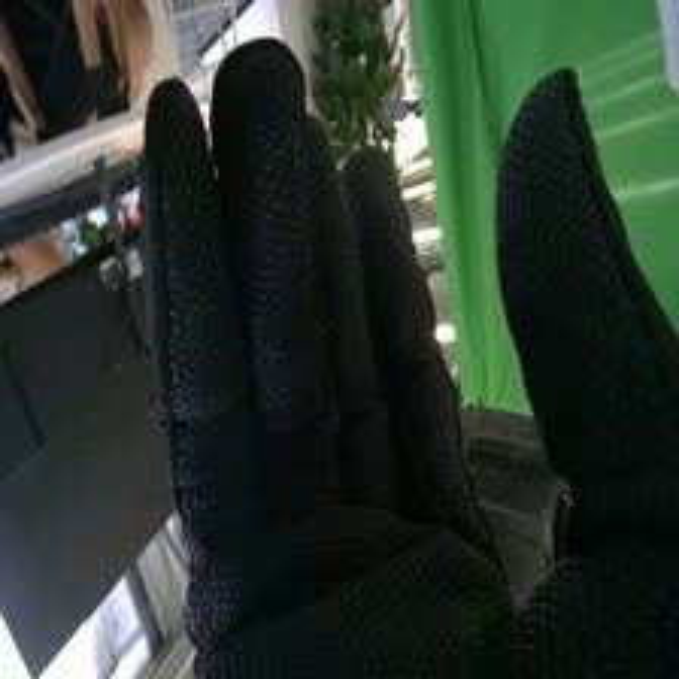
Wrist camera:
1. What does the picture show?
A black, textured gloved hand is held up in front of the camera, with green material, a plant and a dark grey panel behind it.
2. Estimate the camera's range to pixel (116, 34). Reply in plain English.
It's roughly 80.2 cm from the lens.
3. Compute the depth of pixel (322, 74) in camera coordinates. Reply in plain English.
I'd estimate 222.3 cm.
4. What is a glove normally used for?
Covering and protecting the hand.
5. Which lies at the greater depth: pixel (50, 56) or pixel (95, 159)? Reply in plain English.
Pixel (50, 56), by depth.
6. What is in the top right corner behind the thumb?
It is a bright green sheet that looks like fabric.
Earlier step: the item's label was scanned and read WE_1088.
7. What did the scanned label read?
The scanned label read WE_1088.
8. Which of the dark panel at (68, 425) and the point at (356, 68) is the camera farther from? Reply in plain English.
The more distant is the point at (356, 68).
